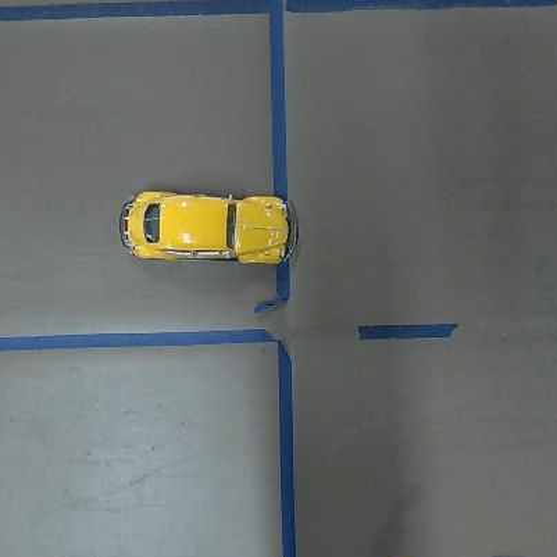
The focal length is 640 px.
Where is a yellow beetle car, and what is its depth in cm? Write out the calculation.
Position in the image: (164, 225)
Edge pixels: (119, 224), (296, 231)
Size in the image = sqrt((296 - 119)^2 + (231 - 224)^2) = 177 px
True size ≈ 12.8 cm
Depth = focal length * true size / size in the image = 640 * 12.8 / 177 = 46.3 cm
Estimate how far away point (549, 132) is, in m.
0.48
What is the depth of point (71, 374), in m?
0.49
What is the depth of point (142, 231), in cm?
45.1
